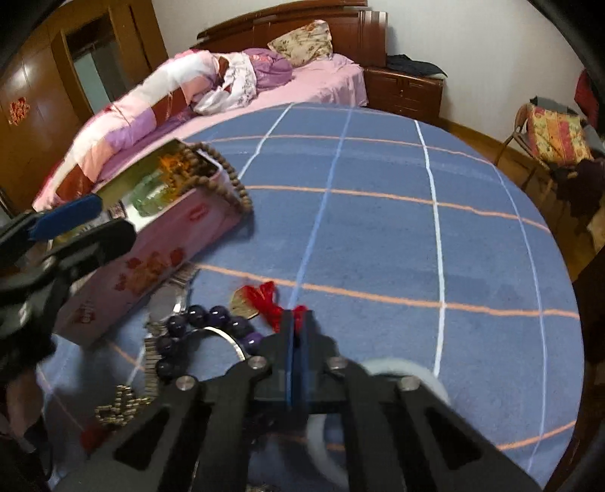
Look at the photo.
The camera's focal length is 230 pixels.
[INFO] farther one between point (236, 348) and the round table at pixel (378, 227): The round table at pixel (378, 227).
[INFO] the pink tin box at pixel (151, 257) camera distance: 14.4 centimetres.
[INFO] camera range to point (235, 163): 23.8 centimetres.
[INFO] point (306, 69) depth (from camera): 112.8 centimetres.
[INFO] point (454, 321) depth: 11.2 centimetres.
